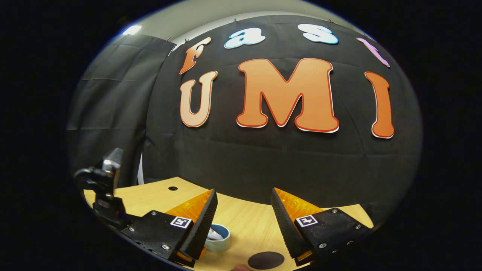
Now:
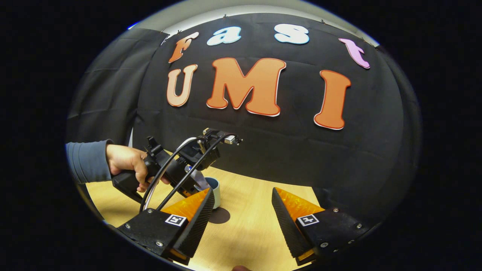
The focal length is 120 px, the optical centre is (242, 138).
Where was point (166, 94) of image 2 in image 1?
[180, 112]
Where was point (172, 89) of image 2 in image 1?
[186, 105]
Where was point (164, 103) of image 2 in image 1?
[178, 123]
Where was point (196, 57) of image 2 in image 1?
[214, 64]
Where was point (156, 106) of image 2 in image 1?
[169, 127]
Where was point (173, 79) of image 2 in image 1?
[187, 93]
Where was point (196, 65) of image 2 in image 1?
[215, 72]
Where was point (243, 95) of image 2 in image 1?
[289, 106]
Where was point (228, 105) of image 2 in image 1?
[268, 122]
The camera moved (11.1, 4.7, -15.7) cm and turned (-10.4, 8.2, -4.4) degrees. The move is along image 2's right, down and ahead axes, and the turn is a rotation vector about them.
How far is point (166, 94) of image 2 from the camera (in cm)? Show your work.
Same point in image 1: (180, 112)
Lens distortion: too large to triangulate
Depth ≈ 66.4 cm
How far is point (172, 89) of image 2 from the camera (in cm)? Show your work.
Same point in image 1: (186, 105)
Lens distortion: too large to triangulate
Depth ≈ 63.7 cm
